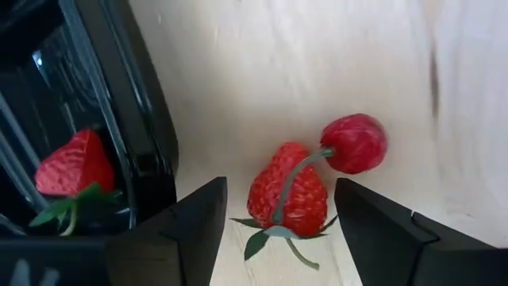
<question>How far into the scene is the strawberry seen at (288, 191), counting from the camera?</question>
<answer>9.2 centimeters</answer>
<question>Which way is the small red cherry seen at (355, 143) from the gripper, left or right?</question>
<answer>right</answer>
<question>on the wrist cam picture how far up or down is the small red cherry seen at (355, 143) from where the fingers aim</question>
<answer>2.5 centimeters up</answer>
